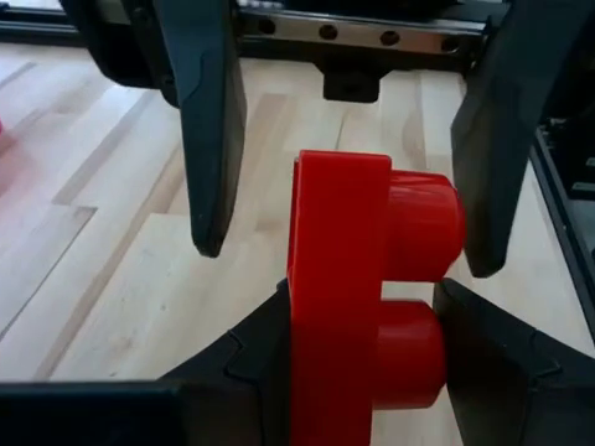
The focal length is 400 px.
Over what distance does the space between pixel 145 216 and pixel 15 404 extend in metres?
0.31

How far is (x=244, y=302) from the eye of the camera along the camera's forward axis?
268 mm

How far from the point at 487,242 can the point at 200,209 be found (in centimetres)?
6.5

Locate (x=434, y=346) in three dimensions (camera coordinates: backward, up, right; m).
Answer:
(-0.078, -0.025, 0.028)

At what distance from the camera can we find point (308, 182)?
0.218ft

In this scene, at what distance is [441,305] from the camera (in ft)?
0.29

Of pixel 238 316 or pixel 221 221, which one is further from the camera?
pixel 238 316

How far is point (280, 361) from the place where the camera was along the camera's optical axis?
0.240ft

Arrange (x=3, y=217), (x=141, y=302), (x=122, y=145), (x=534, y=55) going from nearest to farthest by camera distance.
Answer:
(x=534, y=55)
(x=141, y=302)
(x=3, y=217)
(x=122, y=145)

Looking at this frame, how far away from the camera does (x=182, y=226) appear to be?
32.3 cm

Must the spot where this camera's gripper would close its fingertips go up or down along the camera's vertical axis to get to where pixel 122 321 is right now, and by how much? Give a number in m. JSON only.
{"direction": "down", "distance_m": 0.043}

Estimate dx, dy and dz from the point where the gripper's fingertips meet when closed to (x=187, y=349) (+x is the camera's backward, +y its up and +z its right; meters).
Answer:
(-0.139, -0.056, -0.085)

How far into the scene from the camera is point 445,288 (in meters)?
0.10

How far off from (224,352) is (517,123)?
3.00 inches

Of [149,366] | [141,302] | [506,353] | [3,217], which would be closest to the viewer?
[506,353]

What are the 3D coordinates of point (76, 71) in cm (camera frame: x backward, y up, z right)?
(-51.6, 18.6, -27.0)

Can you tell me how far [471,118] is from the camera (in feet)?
0.34

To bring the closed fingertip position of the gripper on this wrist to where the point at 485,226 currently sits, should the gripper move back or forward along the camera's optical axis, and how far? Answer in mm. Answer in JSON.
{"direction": "back", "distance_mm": 24}

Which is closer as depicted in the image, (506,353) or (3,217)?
(506,353)

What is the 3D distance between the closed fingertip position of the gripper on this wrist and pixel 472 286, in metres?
0.19

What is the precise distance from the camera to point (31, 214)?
34.0 centimetres

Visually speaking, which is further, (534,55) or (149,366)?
(149,366)

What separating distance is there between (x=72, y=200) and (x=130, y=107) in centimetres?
14.8

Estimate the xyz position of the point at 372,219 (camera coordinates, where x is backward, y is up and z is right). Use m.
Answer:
(-0.066, 0.000, 0.013)

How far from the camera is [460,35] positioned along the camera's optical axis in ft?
0.34
